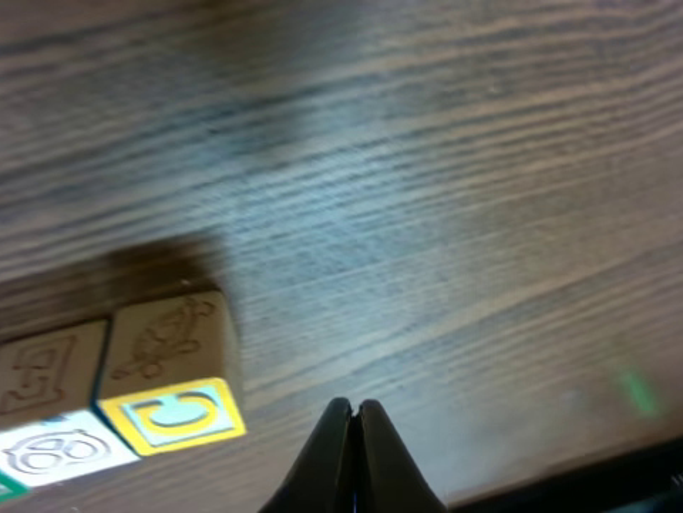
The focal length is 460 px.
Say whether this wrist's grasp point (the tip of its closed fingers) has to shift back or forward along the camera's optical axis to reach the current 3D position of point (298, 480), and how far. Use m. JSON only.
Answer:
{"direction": "back", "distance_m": 0.033}

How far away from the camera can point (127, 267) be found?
12.2 cm

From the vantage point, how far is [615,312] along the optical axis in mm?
186

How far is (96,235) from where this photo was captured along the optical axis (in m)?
0.114

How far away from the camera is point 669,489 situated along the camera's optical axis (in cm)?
28.0

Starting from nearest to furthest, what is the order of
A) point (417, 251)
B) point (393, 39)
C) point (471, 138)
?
point (393, 39) → point (471, 138) → point (417, 251)

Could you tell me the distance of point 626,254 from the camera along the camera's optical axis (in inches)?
6.37

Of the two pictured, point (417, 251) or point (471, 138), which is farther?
point (417, 251)

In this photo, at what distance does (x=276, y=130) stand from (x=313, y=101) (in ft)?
0.035

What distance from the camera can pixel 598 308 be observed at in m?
0.181

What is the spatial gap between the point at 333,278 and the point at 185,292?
4.3cm

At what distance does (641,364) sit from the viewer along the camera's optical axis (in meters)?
0.222

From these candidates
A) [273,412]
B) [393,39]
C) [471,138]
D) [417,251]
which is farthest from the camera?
[273,412]

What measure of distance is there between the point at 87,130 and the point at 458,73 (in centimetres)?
8.2

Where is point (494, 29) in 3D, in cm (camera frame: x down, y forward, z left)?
(-5.0, 9.9, -3.3)

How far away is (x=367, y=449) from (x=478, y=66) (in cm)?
8.5

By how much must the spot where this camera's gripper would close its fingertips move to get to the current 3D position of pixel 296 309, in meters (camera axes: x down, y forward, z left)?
(-0.018, 0.052, 0.016)

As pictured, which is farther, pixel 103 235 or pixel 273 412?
pixel 273 412

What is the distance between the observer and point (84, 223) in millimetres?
111

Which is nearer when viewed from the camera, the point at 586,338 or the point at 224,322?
the point at 224,322

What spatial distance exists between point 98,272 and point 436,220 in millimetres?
93

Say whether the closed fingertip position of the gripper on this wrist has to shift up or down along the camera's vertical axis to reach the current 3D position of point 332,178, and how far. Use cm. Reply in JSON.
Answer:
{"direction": "up", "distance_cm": 5.4}

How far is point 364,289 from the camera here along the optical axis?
5.79 inches

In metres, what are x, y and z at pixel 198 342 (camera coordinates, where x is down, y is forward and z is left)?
(0.022, 0.120, 0.037)

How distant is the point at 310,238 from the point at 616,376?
0.613ft

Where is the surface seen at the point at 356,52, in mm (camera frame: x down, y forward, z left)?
(-43, 97, -3)

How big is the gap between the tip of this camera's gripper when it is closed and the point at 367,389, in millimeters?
93
